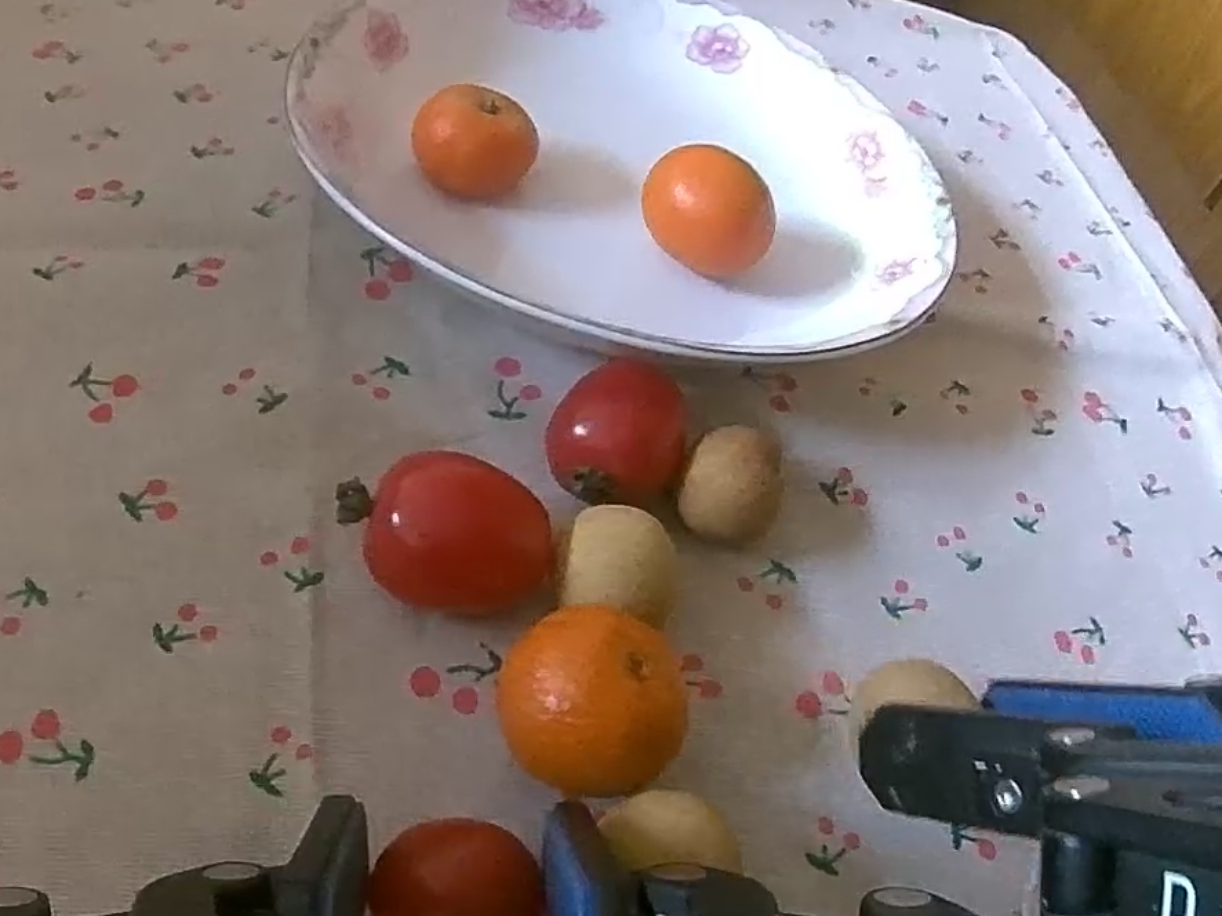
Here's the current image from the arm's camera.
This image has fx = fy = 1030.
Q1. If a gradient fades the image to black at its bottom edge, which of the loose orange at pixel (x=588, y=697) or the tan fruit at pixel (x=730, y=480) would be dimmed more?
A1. The loose orange.

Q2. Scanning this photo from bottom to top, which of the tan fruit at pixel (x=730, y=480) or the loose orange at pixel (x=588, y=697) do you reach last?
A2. The tan fruit.

